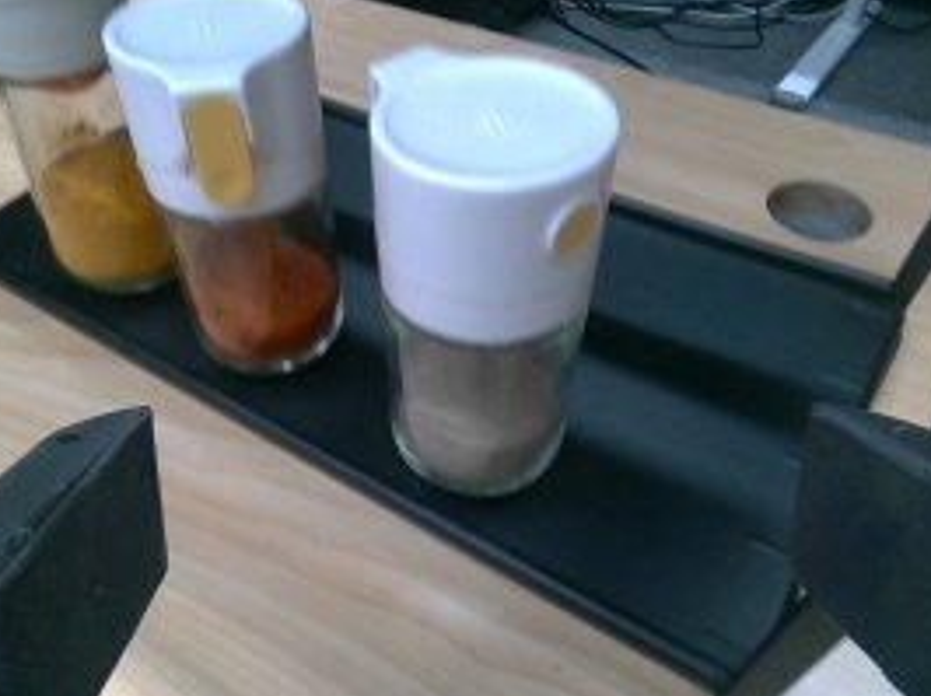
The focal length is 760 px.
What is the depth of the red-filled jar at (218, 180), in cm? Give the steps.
Physical span ≈ 5.3 cm
Opposite edges: (152, 190), (322, 165)
Span in the image = √((322 − 152)² + (190 − 165)²) = 172 px
Depth = focal length × physical span ÷ span in the image = 760 × 5.3 ÷ 172 = 23.4 cm
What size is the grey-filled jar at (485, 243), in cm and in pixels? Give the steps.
Physical span ≈ 13.4 cm
Opposite edges: (466, 494), (500, 55)
Span in the image = √((500 − 466)² + (494 − 55)²) = 440 px
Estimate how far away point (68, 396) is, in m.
0.32
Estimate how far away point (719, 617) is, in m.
0.23
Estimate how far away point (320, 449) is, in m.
0.27
